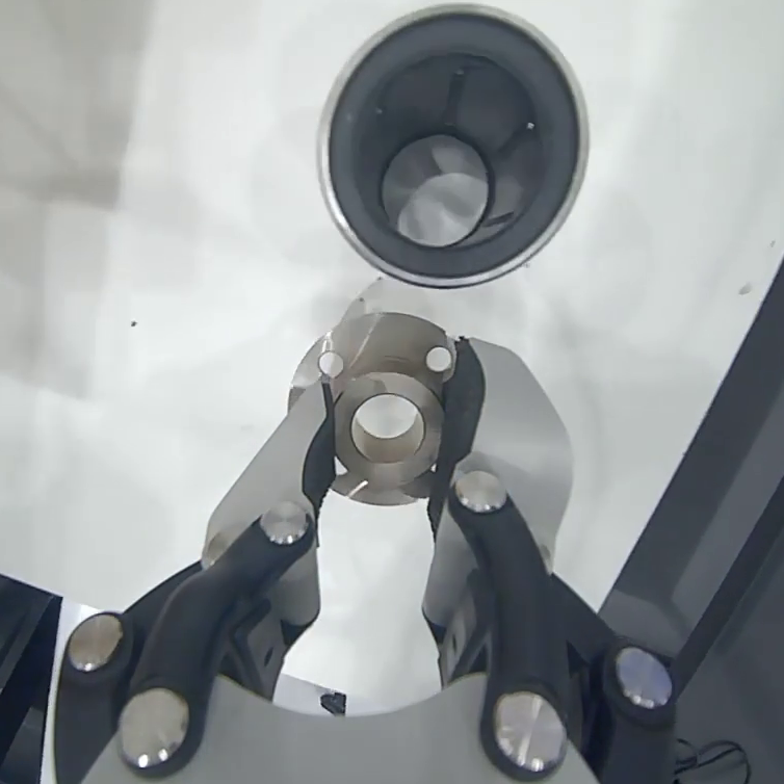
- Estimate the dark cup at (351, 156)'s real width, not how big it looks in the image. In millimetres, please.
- Around 52mm across.
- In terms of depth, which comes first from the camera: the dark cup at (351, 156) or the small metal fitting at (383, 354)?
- It looks like the dark cup is nearer.
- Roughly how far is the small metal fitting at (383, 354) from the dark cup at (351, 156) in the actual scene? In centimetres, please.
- The distance is about 4.7cm.
